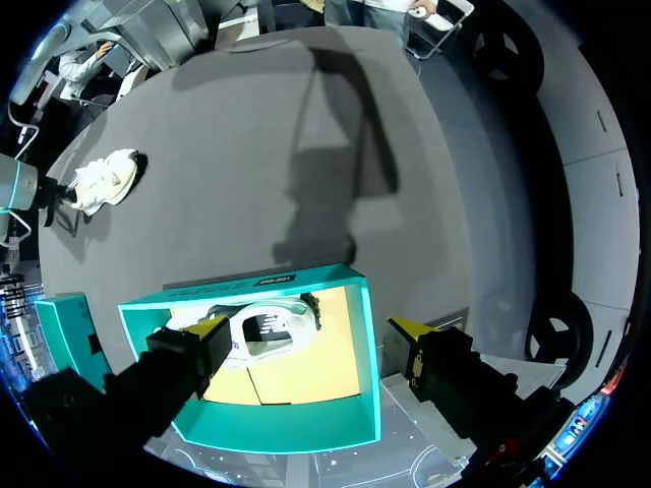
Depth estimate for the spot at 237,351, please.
approx. 0.249m

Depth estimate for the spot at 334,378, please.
approx. 0.363m

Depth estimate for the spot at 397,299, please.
approx. 0.373m

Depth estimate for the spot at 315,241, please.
approx. 0.367m

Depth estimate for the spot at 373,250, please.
approx. 0.371m

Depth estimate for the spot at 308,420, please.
approx. 0.306m

